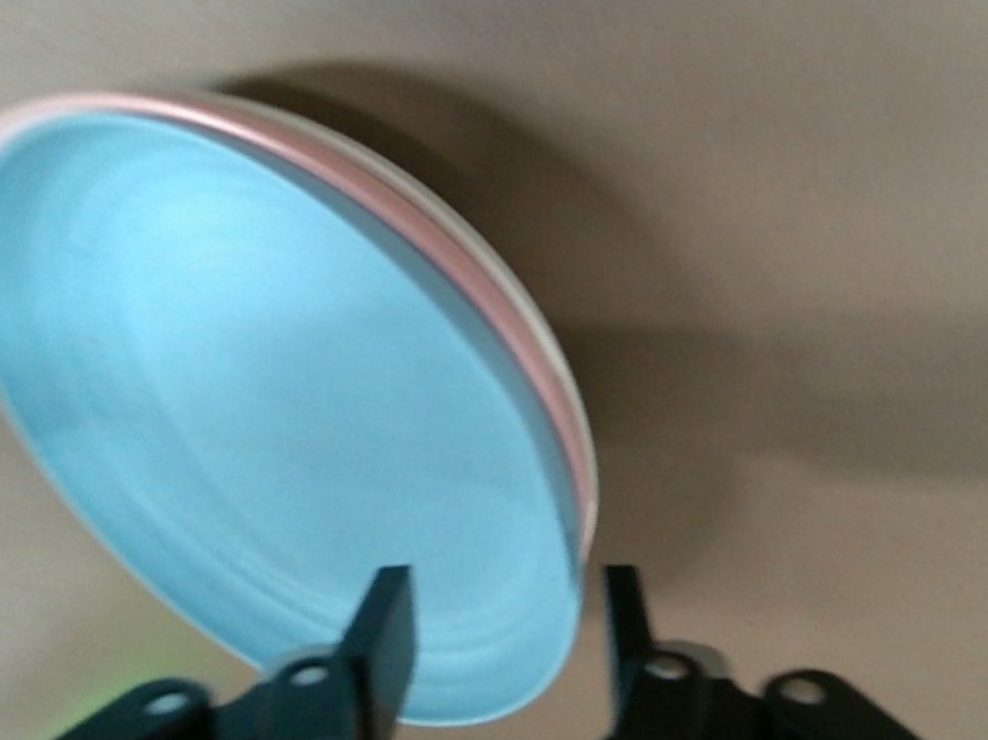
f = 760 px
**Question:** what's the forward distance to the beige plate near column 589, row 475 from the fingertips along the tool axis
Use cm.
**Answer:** About 1.1 cm, forward only.

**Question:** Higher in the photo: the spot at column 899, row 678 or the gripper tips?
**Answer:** The gripper tips are higher in the photo.

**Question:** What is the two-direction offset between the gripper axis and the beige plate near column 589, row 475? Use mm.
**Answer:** It's 18 mm to the right and 24 mm up in the gripper's frame.

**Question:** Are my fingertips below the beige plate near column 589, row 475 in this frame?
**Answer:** Yes.

